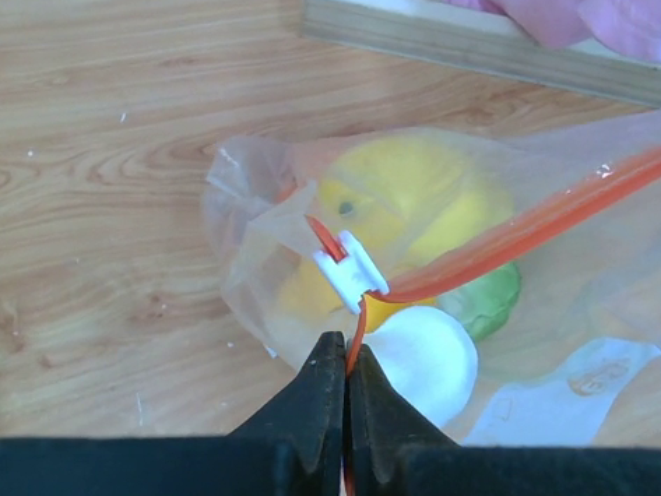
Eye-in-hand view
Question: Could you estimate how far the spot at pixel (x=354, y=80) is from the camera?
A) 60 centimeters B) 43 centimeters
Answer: B) 43 centimeters

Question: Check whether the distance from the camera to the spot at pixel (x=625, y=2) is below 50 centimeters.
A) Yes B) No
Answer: A) Yes

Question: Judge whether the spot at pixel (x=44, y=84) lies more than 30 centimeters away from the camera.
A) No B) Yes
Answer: B) Yes

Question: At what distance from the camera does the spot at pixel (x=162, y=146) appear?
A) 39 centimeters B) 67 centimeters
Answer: A) 39 centimeters

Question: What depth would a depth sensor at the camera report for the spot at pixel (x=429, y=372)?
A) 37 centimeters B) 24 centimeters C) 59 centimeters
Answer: B) 24 centimeters

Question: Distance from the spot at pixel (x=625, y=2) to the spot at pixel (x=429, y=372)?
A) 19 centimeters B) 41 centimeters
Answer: A) 19 centimeters

